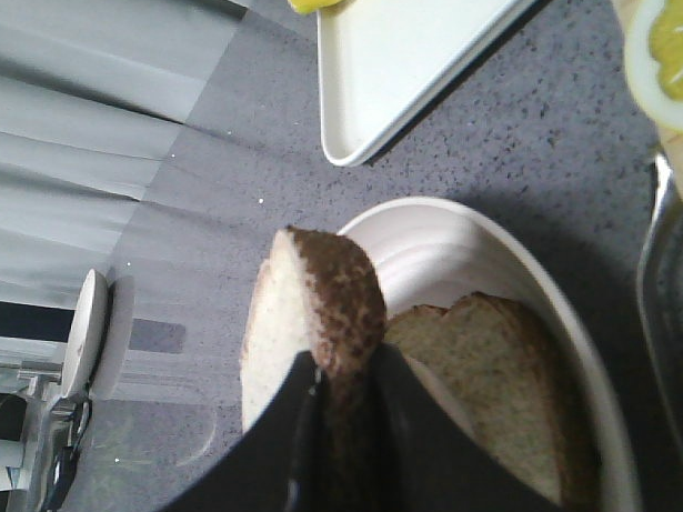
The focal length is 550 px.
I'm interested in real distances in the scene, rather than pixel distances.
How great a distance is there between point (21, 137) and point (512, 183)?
0.73 m

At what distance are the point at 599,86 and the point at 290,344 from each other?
0.417 feet

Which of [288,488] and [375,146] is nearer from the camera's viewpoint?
[288,488]

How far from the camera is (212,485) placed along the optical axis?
0.226 feet

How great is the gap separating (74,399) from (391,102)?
0.90 meters

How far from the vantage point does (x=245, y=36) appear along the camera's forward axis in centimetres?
55.8

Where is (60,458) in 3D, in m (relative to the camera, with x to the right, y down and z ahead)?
(-0.451, 0.324, 0.897)

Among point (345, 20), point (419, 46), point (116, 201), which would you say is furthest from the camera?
point (116, 201)

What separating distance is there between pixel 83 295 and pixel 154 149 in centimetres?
39.4

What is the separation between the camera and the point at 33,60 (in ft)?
2.08

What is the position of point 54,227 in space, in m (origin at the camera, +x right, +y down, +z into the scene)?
(-0.497, -0.050, 0.956)

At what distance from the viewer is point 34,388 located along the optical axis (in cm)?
126.3

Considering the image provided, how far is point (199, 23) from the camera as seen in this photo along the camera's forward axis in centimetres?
59.1

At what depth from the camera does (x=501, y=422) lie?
6.10 inches

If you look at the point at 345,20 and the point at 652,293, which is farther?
the point at 345,20

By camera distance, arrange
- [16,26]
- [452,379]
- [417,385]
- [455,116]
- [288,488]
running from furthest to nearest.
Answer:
[16,26], [455,116], [452,379], [417,385], [288,488]

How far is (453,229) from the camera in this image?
19.0cm

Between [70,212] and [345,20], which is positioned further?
[70,212]

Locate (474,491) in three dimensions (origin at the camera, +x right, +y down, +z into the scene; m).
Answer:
(0.016, 0.028, 0.065)

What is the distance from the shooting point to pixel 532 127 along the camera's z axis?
19.5cm

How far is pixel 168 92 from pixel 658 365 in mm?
662

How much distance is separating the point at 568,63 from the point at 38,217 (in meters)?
0.94

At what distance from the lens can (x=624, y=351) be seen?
0.15 m
